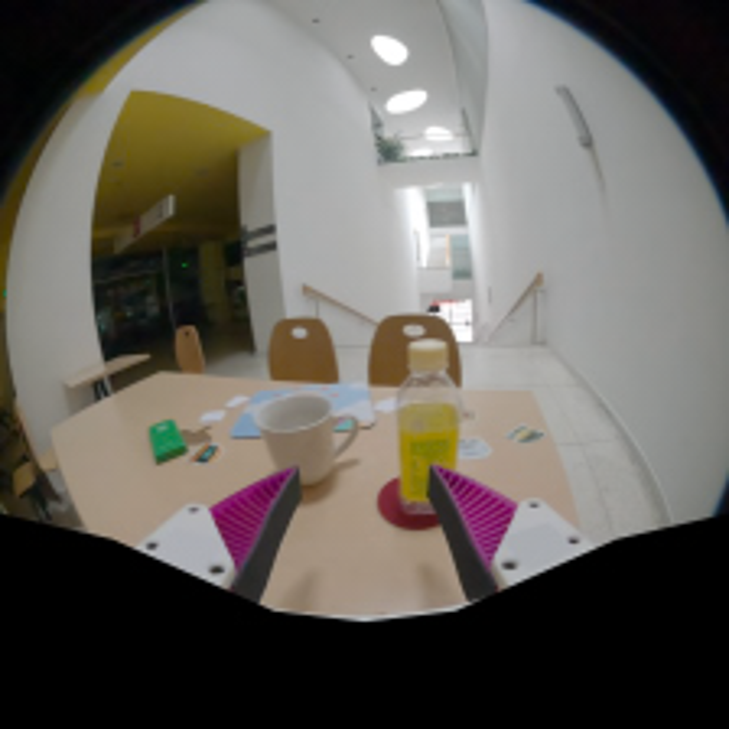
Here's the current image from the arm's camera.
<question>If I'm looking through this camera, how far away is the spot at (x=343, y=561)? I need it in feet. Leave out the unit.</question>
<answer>0.9</answer>
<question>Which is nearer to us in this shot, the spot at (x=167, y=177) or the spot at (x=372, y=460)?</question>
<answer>spot at (x=372, y=460)</answer>
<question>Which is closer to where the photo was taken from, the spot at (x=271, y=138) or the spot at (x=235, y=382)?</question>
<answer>spot at (x=235, y=382)</answer>
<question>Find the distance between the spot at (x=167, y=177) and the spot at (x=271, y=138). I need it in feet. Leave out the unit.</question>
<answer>6.2</answer>
